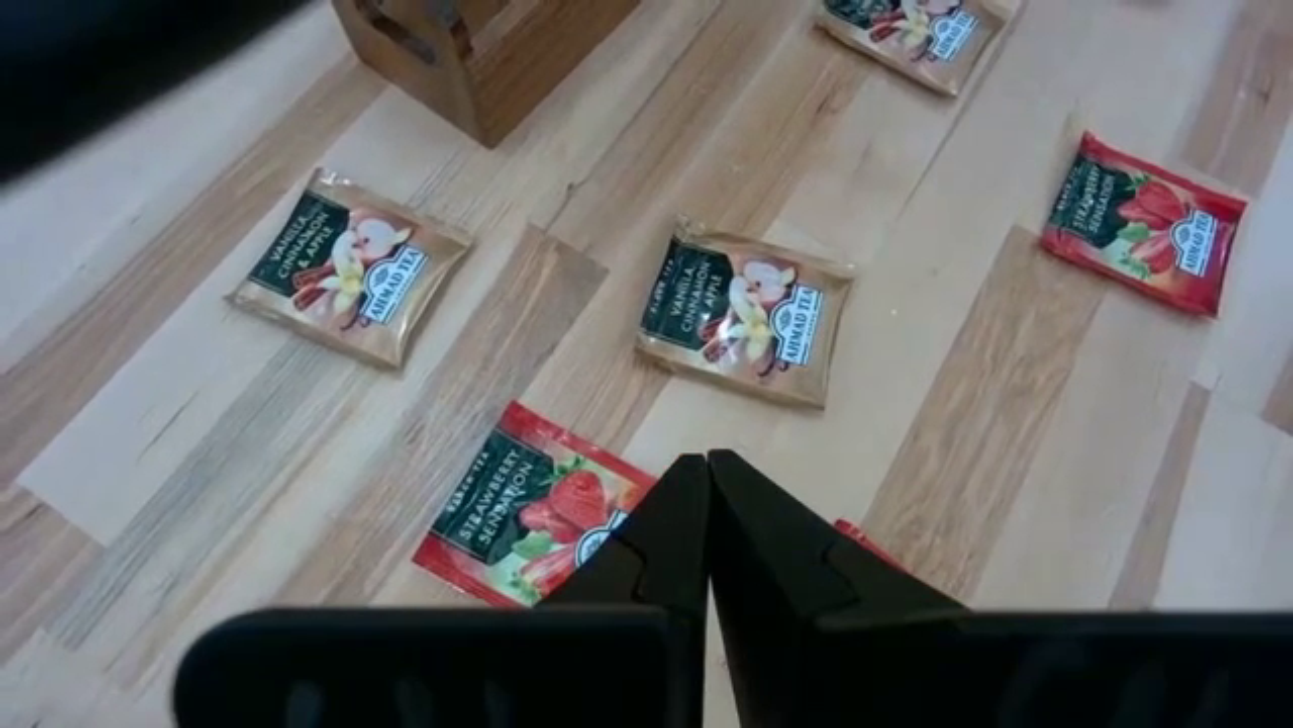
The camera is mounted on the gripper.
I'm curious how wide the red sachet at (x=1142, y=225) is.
7.4 cm

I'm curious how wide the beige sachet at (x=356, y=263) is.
6.8 cm

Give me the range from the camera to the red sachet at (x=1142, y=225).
27.8 cm

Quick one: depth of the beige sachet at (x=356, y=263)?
25.4 cm

